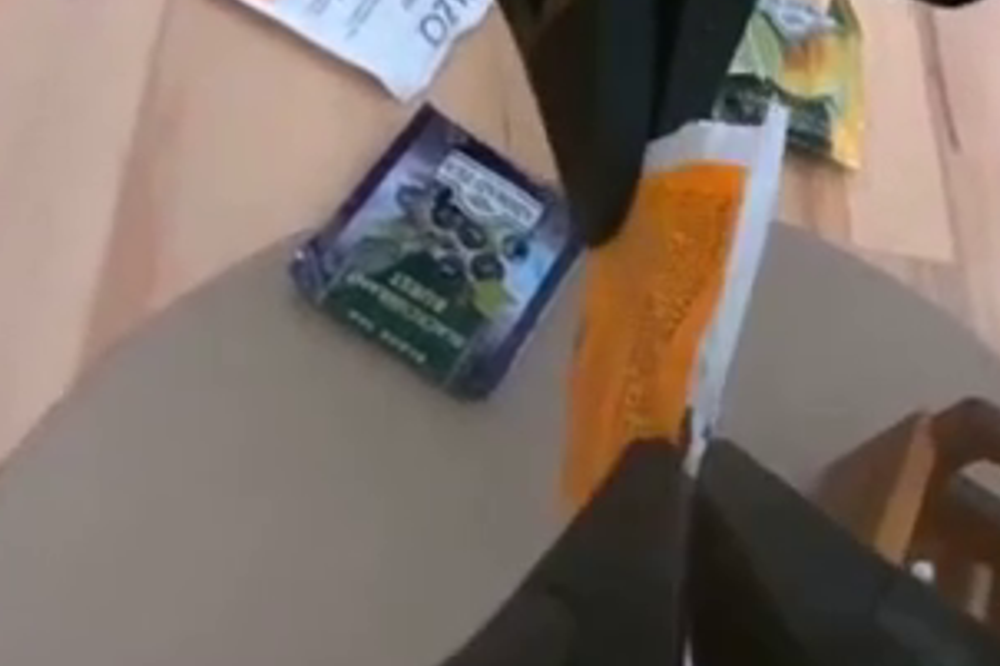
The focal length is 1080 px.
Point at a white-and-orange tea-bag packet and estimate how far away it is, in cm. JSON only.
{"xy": [670, 276], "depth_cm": 14.4}
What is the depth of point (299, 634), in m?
0.256
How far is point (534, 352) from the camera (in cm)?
31.1
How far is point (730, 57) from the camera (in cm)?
16.6
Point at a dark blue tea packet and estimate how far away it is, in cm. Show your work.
Position in the image: (442, 253)
Endpoints: (356, 194), (537, 316)
Apparent size = √((537 - 356)² + (316 - 194)²) = 218 px
Physical size ≈ 6.2 cm
Distance from the camera = focal length × physical size / apparent size = 1080 × 6.2 / 218 = 30.7 cm
